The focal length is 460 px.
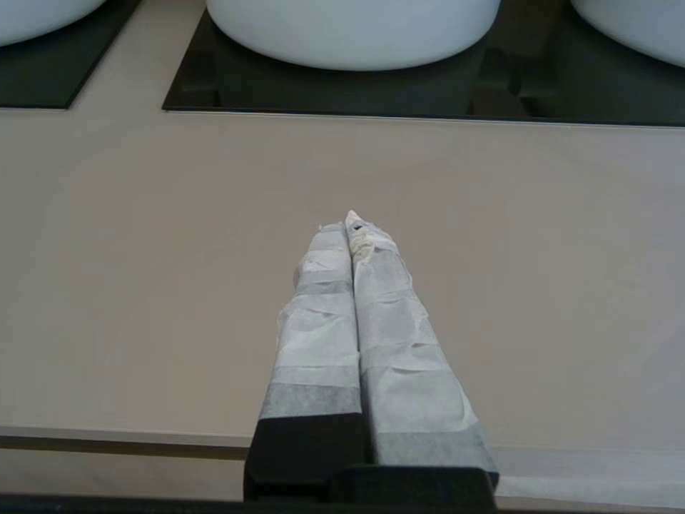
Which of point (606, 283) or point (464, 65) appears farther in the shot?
point (464, 65)

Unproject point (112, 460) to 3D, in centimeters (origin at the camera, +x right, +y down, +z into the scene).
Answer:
(-10.8, 9.5, 20.7)

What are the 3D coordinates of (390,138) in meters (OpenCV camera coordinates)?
(0.037, -0.092, 0.359)

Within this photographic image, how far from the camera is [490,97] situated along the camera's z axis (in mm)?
393

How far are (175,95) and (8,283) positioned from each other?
20.6 centimetres

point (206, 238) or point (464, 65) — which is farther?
point (464, 65)

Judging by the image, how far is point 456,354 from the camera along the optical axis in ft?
0.820

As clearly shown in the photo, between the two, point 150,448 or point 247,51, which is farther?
point 247,51

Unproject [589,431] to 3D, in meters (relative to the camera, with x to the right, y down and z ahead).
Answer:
(0.118, 0.084, 0.227)

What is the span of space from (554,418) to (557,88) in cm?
29.6

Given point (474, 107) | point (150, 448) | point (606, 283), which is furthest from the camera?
point (474, 107)

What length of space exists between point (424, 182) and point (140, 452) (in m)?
0.243

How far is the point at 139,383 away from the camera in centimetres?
22.9

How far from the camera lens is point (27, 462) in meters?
0.205

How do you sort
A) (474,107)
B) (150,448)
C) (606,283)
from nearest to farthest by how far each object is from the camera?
(150,448), (606,283), (474,107)

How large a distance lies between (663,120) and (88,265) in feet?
1.453

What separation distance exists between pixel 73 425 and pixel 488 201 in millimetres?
281

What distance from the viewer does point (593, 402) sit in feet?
0.774

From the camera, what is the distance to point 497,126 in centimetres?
37.2

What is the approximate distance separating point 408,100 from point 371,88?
34mm

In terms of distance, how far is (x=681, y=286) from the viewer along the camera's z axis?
0.283m

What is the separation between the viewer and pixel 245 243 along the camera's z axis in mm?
290

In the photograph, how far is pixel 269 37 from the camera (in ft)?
1.314
